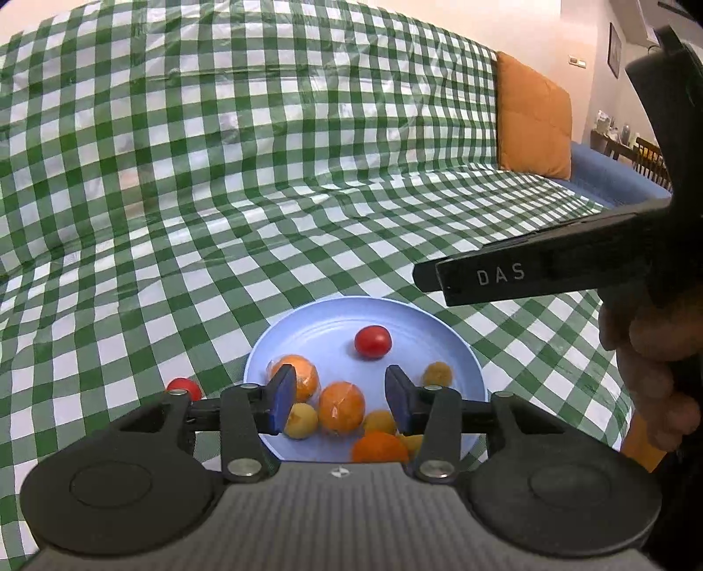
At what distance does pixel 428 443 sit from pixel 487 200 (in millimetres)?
717

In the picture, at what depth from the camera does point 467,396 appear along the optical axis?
250mm

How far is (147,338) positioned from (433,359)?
28.2 cm

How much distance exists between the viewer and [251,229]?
45.7cm

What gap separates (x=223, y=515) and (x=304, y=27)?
690 millimetres

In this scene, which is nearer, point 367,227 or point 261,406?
point 261,406

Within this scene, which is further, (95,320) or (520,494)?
(95,320)

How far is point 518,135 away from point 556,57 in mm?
2039

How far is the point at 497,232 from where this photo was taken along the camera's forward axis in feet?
1.783

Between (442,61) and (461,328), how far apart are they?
0.746 meters

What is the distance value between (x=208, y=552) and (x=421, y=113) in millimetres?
829

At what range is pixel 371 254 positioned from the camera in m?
0.435

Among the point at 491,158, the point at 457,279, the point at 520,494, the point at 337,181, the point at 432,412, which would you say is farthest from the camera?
the point at 491,158

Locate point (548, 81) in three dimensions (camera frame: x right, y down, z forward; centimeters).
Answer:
(77.0, -79.2, 84.9)

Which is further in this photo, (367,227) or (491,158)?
(491,158)

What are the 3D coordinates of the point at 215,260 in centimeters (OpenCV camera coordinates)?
(-16.4, -4.2, 39.6)

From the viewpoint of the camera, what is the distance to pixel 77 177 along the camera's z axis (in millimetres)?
349

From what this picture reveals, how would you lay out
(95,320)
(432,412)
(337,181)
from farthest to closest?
(337,181), (95,320), (432,412)

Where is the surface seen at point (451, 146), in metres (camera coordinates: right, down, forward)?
(0.292, -0.396, 0.782)

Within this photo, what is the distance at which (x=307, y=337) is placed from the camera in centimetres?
30.2

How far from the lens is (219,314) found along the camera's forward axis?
1.060 ft

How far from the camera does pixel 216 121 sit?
459 mm

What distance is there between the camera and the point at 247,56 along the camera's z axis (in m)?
0.438
